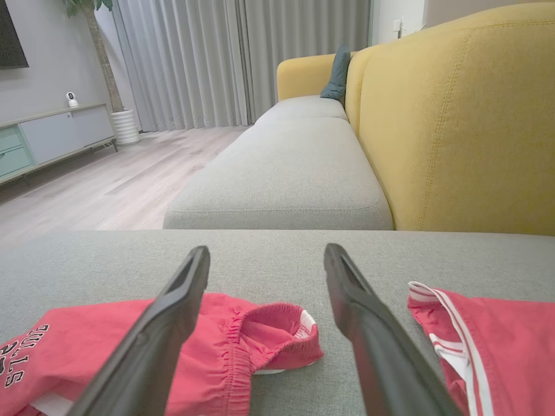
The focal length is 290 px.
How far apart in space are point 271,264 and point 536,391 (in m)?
0.28

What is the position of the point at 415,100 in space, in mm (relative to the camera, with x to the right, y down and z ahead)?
(263, -205, 570)

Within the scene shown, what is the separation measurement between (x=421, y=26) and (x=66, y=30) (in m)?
3.26

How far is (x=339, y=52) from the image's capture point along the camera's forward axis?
7.535 feet

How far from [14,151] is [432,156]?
264.8 cm

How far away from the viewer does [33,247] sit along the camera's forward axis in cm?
51.6

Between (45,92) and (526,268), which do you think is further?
(45,92)

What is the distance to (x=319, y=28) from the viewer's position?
333.9 centimetres

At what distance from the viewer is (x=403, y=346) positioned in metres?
0.06

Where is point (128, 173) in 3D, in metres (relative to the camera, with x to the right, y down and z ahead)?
(-1.206, -0.283, 2.265)

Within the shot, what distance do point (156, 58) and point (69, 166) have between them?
1.87 meters

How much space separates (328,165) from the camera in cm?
82.2

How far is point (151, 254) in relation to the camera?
0.44 m

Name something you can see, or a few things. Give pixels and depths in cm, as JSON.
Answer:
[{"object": "shorts", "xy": [95, 333], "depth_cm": 24.8}]

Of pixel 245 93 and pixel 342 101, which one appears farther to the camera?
pixel 245 93

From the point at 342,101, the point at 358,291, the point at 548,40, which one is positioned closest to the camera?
the point at 358,291

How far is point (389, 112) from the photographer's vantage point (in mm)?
773

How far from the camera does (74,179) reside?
224.2cm
